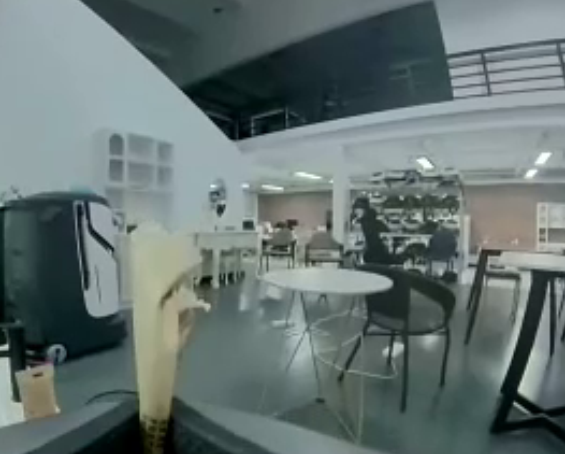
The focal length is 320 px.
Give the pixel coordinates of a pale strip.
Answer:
(160,295)

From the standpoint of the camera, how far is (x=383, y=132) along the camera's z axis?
6064 millimetres

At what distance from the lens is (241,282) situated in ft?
16.007

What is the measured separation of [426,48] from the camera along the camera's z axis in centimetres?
670.6

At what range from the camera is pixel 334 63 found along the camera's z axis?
8016mm

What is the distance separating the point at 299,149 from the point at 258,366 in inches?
217.82

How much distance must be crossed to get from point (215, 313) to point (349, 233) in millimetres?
3975

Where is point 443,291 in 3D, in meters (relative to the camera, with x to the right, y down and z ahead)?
(0.796, 0.298, 1.627)

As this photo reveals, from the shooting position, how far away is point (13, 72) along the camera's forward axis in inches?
83.44

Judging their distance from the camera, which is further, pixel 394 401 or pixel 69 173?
pixel 69 173

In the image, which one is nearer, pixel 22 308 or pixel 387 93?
pixel 22 308

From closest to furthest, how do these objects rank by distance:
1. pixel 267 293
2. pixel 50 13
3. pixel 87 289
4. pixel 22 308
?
pixel 22 308 < pixel 87 289 < pixel 50 13 < pixel 267 293

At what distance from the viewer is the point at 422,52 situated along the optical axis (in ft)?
22.022

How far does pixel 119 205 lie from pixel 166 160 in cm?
93.9

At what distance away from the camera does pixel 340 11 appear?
6.237 m

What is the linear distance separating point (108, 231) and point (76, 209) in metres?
0.300

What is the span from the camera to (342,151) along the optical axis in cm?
655.7

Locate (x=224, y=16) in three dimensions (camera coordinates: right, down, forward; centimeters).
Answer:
(-110.1, -524.8, 736.9)
